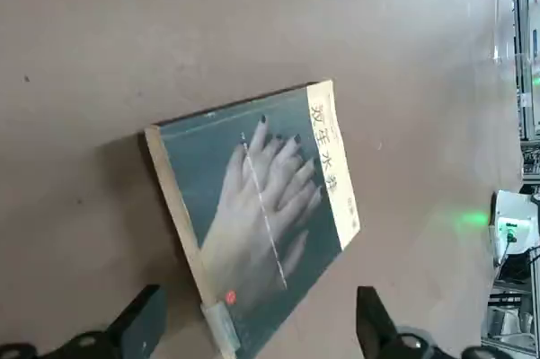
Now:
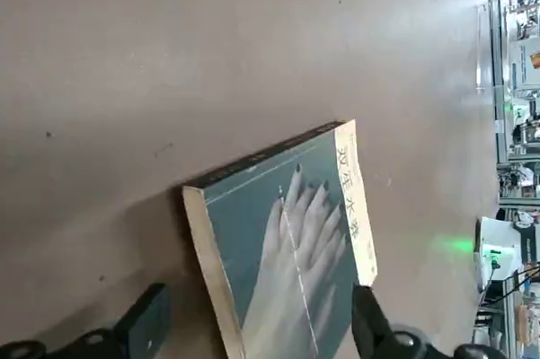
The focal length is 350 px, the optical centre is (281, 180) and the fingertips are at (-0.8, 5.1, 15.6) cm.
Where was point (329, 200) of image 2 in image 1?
[301, 153]
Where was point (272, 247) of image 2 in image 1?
[233, 186]
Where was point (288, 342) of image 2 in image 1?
[252, 271]
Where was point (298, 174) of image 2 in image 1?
[264, 125]
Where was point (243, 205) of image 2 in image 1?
[203, 146]
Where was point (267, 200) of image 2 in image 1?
[228, 144]
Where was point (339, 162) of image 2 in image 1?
[313, 119]
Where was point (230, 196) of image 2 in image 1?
[188, 135]
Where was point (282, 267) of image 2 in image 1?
[245, 205]
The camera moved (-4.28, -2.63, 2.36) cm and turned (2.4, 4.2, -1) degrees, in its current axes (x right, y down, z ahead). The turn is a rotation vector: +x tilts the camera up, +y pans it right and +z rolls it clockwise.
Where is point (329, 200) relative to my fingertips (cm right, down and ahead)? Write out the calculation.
In image 1: (301, 153)
Lens distortion: small
Without the rotation = (301, 153) rotated by (-2.4, -4.2, 1) degrees = (276, 168)
Parallax in x = 276 - 329 = -53 px
Pixels from centre = 276 - 281 = -5 px
Depth = (focal length * move right - pixels from centre * move ahead) / parallax = (350 * (-4.28) - (-5) * 2.36) / (-53) = (-1498 - (-11.8)) / (-53) = -1486.2 / (-53) = 28.0 cm
Right of the camera = (x - centre x) * depth / focal length = (329 - 281) * 28.0 / 350 = 3.8 cm
Down from the camera = (y - centre y) * depth / focal length = (200 - 180) * 28.0 / 350 = 1.6 cm
From the fingertips = (right, down, depth) - fingertips = (3.8, 1.6, 28.0) - (-0.8, 5.1, 15.6) = (4.6, -3.5, 12.4) cm
Between the fingers? no
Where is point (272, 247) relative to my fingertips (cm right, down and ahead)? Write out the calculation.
In image 1: (233, 186)
Lens distortion: small
Without the rotation = (233, 186) rotated by (-2.4, -4.2, 1) degrees = (206, 200)
Parallax in x = 206 - 272 = -66 px
Pixels from centre = 206 - 281 = -75 px
Depth = (focal length * move right - pixels from centre * move ahead) / parallax = (350 * (-4.28) - (-75) * 2.36) / (-66) = (-1498 - (-177)) / (-66) = -1321 / (-66) = 20.0 cm
Right of the camera = (x - centre x) * depth / focal length = (272 - 281) * 20.0 / 350 = -0.5 cm
Down from the camera = (y - centre y) * depth / focal length = (247 - 180) * 20.0 / 350 = 3.8 cm
From the fingertips = (right, down, depth) - fingertips = (-0.5, 3.8, 20.0) - (-0.8, 5.1, 15.6) = (0.3, -1.3, 4.4) cm
Between the fingers? no
